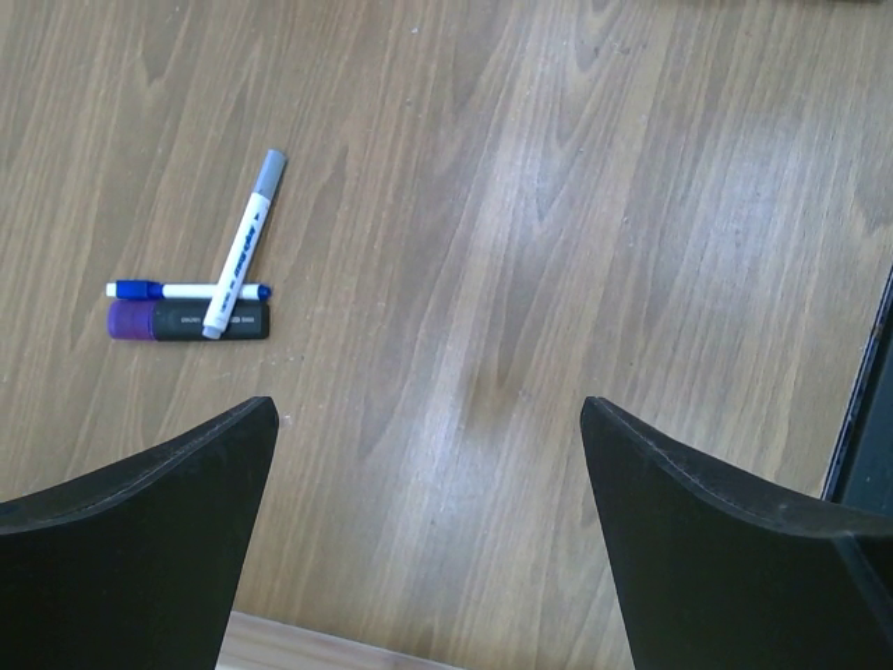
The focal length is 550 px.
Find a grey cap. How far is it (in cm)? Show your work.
Location: (274, 164)
Edges: (262, 194), (279, 151)
Span in pixels = √((279 − 262)² + (194 − 151)²) = 46 px
True span ≈ 3.0 cm
Depth = focal length × true span ÷ span in pixels = 550 × 3.0 ÷ 46 = 35.9 cm
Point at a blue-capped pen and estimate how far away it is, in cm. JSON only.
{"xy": [126, 289], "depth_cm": 35.2}
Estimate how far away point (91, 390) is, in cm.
37.0
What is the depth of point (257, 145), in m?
0.35
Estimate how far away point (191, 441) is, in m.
0.11
